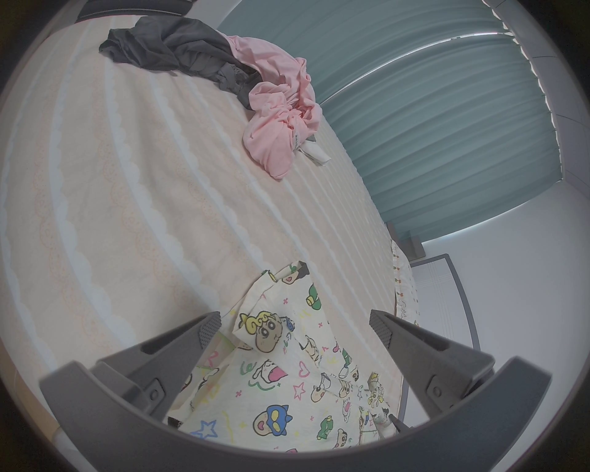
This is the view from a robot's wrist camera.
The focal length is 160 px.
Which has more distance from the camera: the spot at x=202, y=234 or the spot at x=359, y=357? the spot at x=359, y=357
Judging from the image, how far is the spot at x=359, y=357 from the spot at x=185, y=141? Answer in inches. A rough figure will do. 20 inches
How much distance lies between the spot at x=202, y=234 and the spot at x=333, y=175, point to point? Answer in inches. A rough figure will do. 21 inches
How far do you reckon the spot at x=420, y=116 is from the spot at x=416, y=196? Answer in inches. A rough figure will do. 27 inches
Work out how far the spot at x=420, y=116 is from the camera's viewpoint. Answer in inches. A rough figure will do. 33 inches
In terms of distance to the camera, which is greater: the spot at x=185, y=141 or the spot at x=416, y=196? the spot at x=416, y=196
